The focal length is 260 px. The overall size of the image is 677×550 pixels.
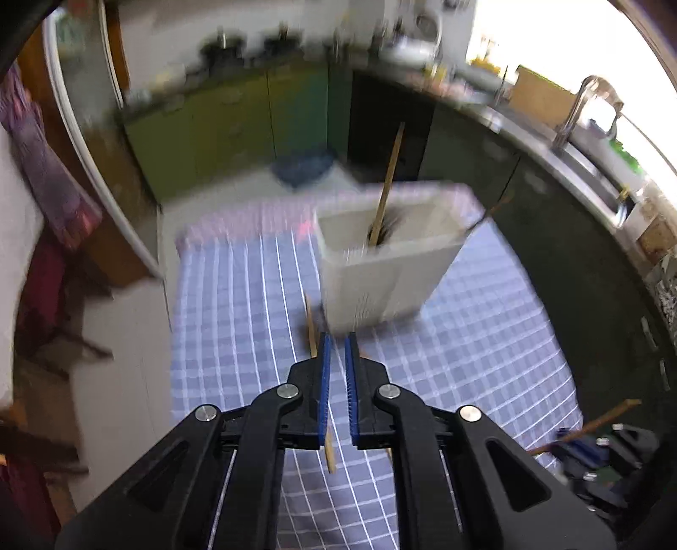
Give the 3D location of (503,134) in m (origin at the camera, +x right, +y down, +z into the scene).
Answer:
(0.534, -0.456, 0.610)

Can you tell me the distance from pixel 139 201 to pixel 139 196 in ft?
0.14

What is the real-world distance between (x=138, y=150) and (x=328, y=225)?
60.81 inches

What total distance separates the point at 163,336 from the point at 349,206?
118.9 cm

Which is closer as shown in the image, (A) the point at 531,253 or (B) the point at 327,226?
(B) the point at 327,226

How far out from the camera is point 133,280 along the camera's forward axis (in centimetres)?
111.1

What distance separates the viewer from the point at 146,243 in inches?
42.50

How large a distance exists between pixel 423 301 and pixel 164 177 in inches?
65.80

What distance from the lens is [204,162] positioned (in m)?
1.38

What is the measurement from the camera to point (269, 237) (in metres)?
0.41

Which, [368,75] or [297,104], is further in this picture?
[297,104]

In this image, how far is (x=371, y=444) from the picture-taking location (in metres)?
0.07

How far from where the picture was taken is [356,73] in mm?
1064

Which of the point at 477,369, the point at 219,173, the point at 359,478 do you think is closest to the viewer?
the point at 359,478

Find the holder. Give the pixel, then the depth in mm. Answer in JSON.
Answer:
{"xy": [389, 262], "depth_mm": 224}

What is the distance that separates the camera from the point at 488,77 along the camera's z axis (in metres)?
0.89

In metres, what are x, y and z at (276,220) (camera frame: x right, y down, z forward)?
(-0.105, -0.099, 0.438)

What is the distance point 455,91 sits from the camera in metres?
0.80
